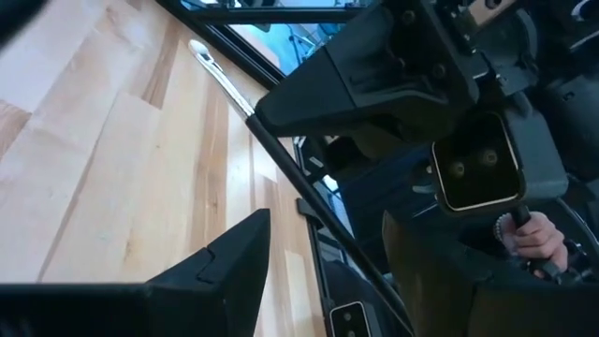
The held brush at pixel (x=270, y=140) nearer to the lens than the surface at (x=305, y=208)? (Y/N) Y
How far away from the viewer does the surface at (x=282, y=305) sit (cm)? 31.9
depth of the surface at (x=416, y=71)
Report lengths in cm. 11.5
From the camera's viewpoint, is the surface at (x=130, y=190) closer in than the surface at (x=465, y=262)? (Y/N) N
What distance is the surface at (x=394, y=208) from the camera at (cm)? 221.3
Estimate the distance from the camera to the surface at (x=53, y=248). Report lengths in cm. 19.2
